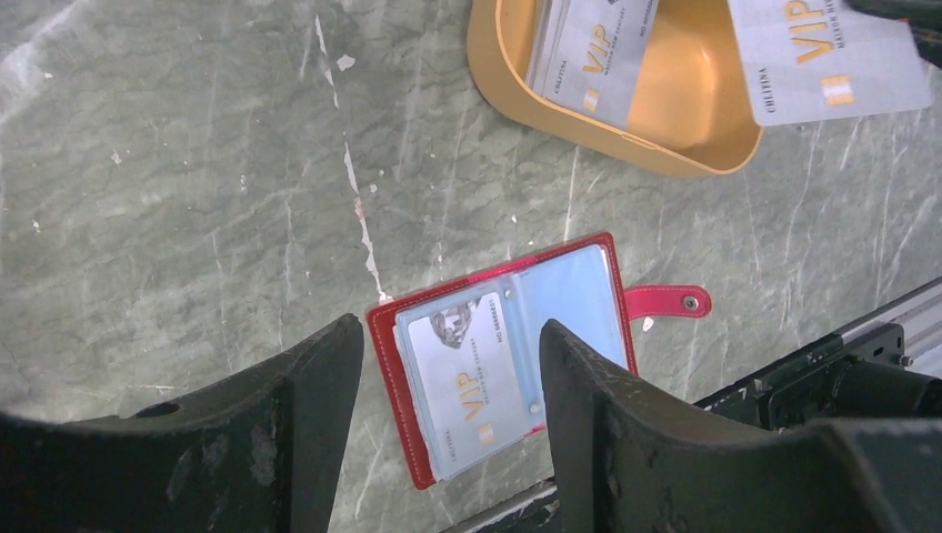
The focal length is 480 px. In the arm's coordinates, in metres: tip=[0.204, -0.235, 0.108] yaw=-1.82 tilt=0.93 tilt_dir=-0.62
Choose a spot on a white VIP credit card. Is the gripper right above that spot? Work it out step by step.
White VIP credit card: pixel (832, 63)
Where the gripper would land: (367, 295)
Offset right in the picture: about 0.124 m
Offset up in the picture: about 0.089 m
Picture right, in the arm's axes = (cos(yaw), sin(yaw)) = (cos(-1.82), sin(-1.82)) = (-0.247, -0.969)
Picture up, in the arm's axes = (-sin(yaw), cos(yaw)) = (0.969, -0.247)
Move = offset right * picture right + offset up * picture up = 0.124 * (-0.247, -0.969) + 0.089 * (0.969, -0.247) = (0.056, -0.142) m
Goal = tip + move = (0.204, -0.235) + (0.056, -0.142) = (0.260, -0.377) m
Length of the move = sqrt(0.056^2 + (-0.142)^2) = 0.153 m
Lined up (within 0.02 m)? 0.153 >= 0.02, so no
